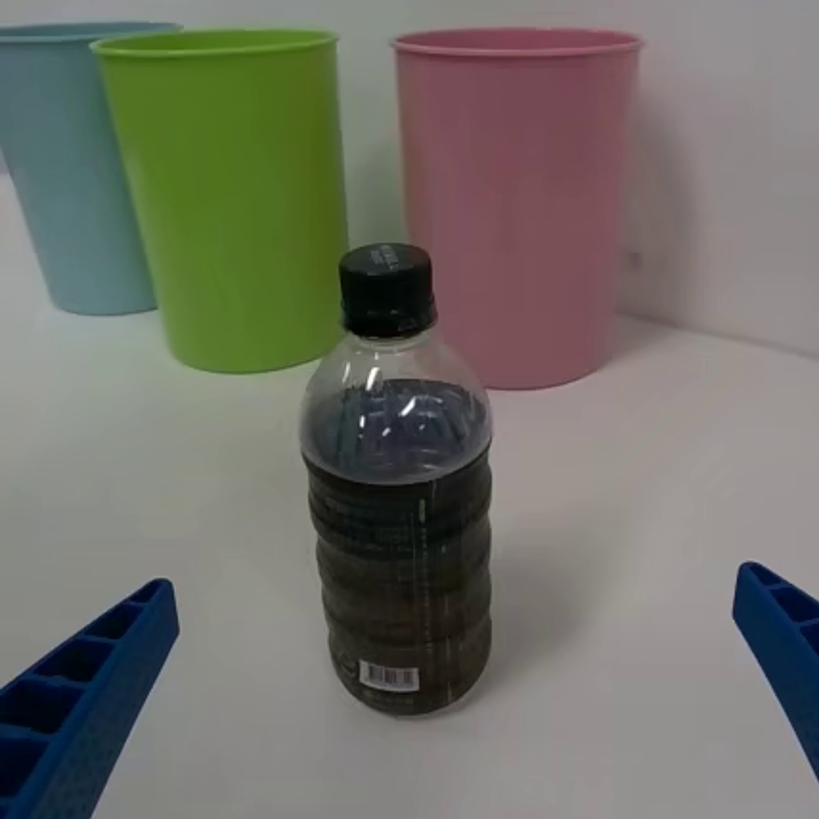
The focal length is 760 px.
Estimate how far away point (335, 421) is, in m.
0.248
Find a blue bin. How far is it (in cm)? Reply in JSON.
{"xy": [73, 167], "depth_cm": 58.5}
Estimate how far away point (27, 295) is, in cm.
69.4
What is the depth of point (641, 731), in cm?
29.7
